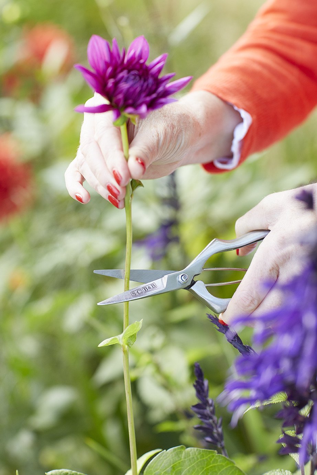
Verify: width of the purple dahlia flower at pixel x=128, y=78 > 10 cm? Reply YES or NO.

NO

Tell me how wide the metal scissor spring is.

1.5 cm

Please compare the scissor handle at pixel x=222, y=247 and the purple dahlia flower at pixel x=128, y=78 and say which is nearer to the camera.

the purple dahlia flower

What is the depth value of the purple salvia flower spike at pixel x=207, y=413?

56.8 cm

